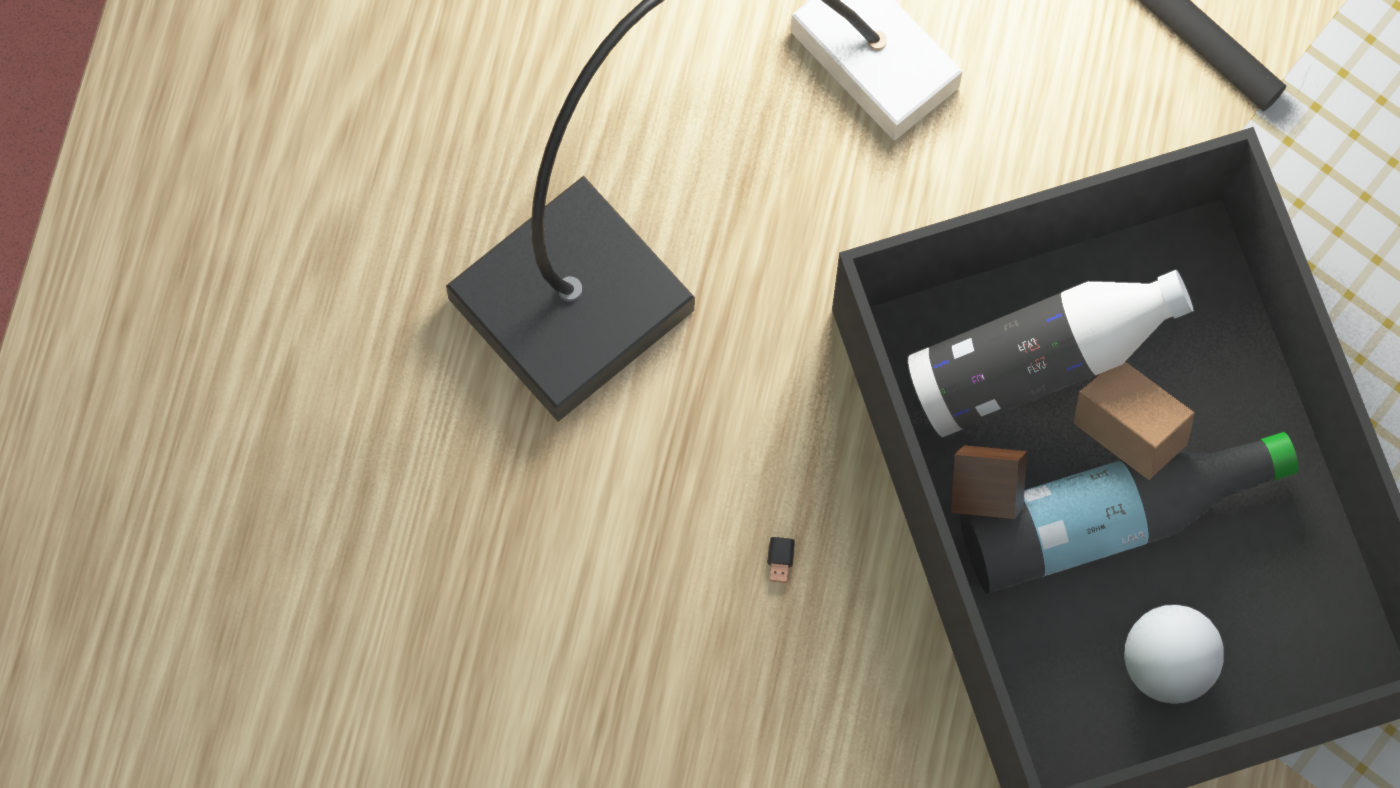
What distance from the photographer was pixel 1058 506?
235.3 cm

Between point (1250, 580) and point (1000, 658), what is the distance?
183mm

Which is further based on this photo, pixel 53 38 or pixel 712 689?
pixel 53 38

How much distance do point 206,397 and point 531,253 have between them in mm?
250

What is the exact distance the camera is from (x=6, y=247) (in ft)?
10.81

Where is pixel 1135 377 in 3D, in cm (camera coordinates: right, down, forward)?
(29.7, -1.1, 235.9)

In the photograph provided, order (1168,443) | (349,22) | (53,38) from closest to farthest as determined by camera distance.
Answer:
1. (1168,443)
2. (349,22)
3. (53,38)

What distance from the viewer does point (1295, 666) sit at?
7.811 ft

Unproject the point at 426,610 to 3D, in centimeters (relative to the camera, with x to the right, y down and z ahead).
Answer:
(-18.9, 15.0, 239.3)

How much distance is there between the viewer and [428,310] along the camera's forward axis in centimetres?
245.9

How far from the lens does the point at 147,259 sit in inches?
97.21

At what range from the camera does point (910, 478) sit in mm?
2337

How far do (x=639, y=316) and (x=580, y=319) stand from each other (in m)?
0.04

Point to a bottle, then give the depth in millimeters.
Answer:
(1040, 349), 2333 millimeters

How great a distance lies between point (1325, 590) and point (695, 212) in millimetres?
518

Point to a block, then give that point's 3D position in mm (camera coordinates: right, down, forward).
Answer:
[989,482], at (194, 59, 2321)

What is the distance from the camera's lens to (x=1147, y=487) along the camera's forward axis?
2.36m

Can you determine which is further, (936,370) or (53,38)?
(53,38)

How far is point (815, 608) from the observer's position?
239.5cm
